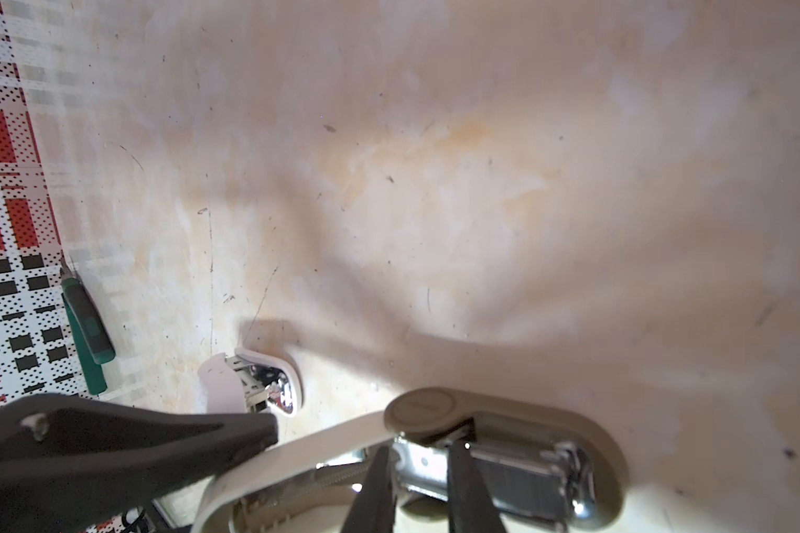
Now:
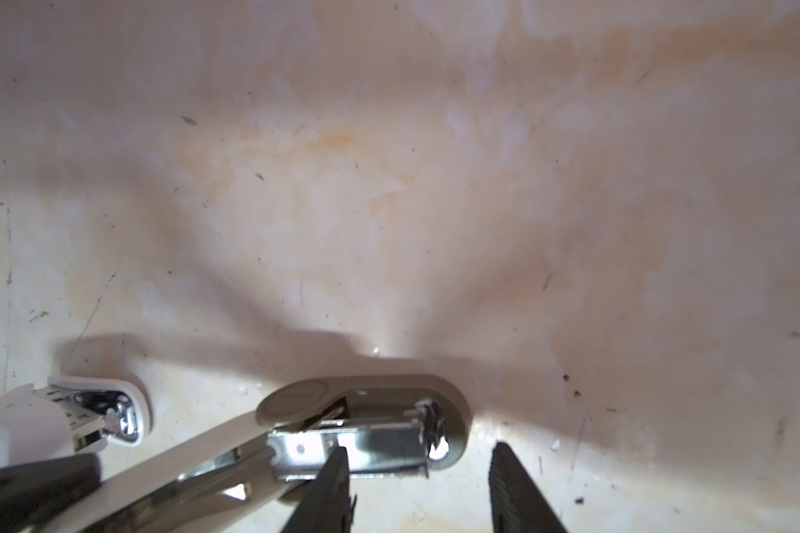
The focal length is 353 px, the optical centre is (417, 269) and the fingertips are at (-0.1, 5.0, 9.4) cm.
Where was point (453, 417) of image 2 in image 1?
[603, 472]
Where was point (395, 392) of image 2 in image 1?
[530, 424]
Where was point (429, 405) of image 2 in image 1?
[572, 450]
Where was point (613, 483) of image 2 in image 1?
out of view
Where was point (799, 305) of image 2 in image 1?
out of view
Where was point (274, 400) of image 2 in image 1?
[401, 405]
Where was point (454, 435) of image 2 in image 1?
[603, 495]
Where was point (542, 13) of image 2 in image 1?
out of view
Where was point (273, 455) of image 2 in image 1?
[398, 460]
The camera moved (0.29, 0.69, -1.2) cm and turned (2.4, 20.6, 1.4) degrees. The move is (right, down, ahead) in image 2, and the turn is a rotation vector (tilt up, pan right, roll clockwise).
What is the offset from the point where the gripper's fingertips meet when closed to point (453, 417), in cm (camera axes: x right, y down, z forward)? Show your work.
Same point in image 1: (603, 472)
Lens distortion: small
With the camera's turn undone = (603, 472) rotated by (-2.4, -20.6, -1.4) degrees = (468, 465)
Shift in y = 465 − 417 = 48 px
Pixels from centre = 465 − 269 = 196 px
Depth = (focal length × move down − pixels from centre × move ahead) / shift = (353 × 0.69 − 196 × (-1.2)) / 48 = (243.57 − (-235.2)) / 48 = 478.77 / 48 = 10.0 cm
Right of the camera ≈ 1.0 cm
Down from the camera ≈ 3.9 cm
From the fingertips = (right, down, depth) − fingertips = (1.0, 3.9, 10.0) − (-0.1, 5.0, 9.4) = (1.1, -1.1, 0.6) cm
Between the fingers? maybe
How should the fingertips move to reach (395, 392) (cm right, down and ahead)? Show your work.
Same point in image 1: (530, 424)
Lens distortion: small
With the camera's turn undone = (530, 424) rotated by (-2.4, -20.6, -1.4) degrees = (404, 433)
Shift in y = 433 − 392 = 41 px
Pixels from centre = 433 − 269 = 164 px
Depth = (focal length × move down − pixels from centre × move ahead) / shift = (353 × 0.69 − 164 × (-1.2)) / 41 = (243.57 − (-196.8)) / 41 = 440.37 / 41 = 10.7 cm
Right of the camera ≈ -0.7 cm
Down from the camera ≈ 3.5 cm
From the fingertips = (right, down, depth) − fingertips = (-0.7, 3.5, 10.7) − (-0.1, 5.0, 9.4) = (-0.6, -1.5, 1.3) cm
Between the fingers? no
